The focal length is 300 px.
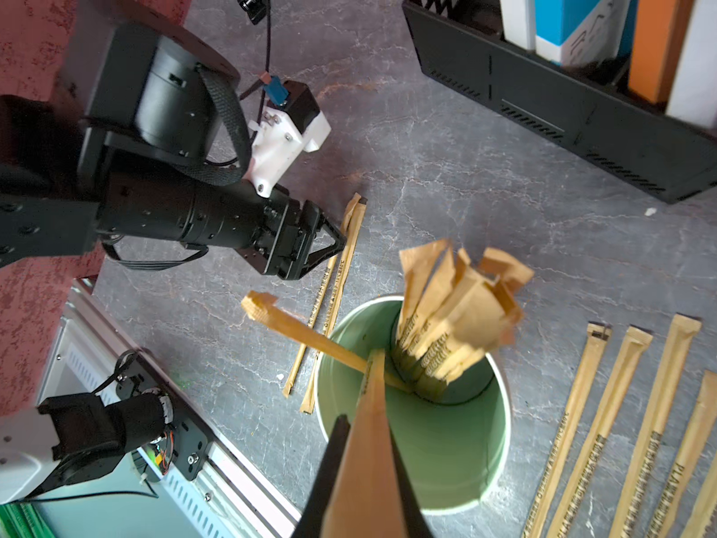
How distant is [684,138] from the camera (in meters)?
0.173

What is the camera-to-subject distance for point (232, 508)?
0.397 m

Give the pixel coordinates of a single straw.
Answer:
(371, 400)

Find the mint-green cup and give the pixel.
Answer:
(456, 447)

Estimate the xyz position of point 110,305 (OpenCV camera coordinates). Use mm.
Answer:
(-421, 57, 524)

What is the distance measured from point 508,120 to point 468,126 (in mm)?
37

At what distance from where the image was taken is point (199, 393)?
433 millimetres

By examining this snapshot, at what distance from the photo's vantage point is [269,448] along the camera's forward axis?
38.3 centimetres

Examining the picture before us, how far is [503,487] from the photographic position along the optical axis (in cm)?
27.7

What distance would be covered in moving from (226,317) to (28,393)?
510mm

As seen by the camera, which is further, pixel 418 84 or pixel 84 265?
pixel 84 265

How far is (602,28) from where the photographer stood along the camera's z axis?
194 millimetres

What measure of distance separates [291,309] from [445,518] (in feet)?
0.850

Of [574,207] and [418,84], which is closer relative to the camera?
[574,207]

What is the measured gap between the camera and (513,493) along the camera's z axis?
10.78 inches

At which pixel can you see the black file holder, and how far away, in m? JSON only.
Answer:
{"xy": [593, 117], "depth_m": 0.209}

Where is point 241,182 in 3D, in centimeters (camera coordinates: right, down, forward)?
(-9.5, -6.7, 24.9)

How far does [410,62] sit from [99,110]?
0.294 meters

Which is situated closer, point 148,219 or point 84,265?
point 148,219

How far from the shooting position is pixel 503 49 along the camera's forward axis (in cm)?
20.9
